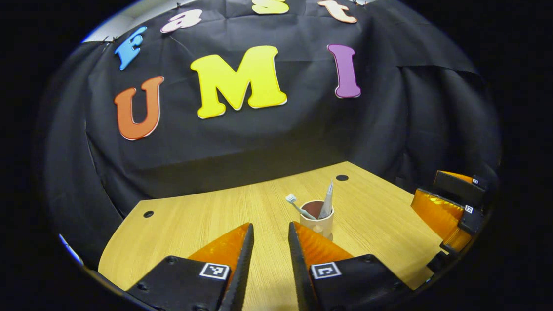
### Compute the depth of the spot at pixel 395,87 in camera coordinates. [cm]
64.7 cm.

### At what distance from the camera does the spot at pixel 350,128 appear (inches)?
27.0 in.

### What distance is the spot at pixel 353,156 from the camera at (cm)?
74.1 cm.

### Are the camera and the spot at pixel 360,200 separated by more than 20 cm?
Yes.

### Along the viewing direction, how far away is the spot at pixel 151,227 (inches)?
13.6 in.

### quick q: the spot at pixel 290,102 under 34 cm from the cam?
No.

